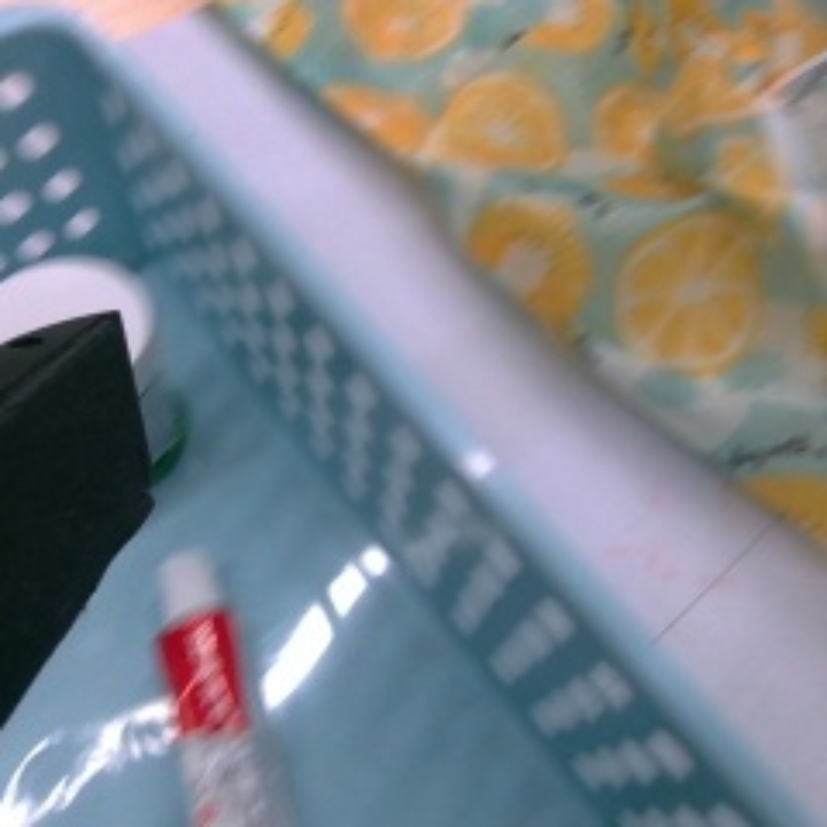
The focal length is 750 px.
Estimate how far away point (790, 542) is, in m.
0.226
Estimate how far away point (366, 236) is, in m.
0.264
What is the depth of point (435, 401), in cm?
14.3
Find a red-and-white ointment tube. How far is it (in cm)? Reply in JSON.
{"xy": [225, 773], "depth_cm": 16.3}
